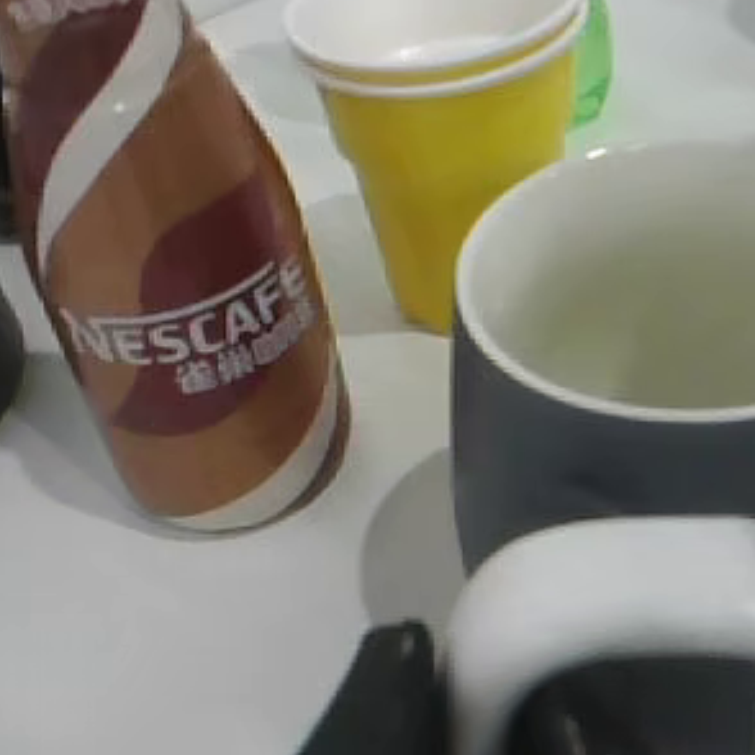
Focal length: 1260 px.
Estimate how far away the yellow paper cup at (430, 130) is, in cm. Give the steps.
True size ≈ 5.8 cm
Edges: (350, 164), (575, 71)
Size in pixels = √((575 - 350)² + (164 - 71)²) = 243 px
Depth = focal length × true size / size in pixels = 1260 × 5.8 / 243 = 30.1 cm
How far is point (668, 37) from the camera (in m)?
0.443
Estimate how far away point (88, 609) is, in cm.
27.3
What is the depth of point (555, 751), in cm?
9.3
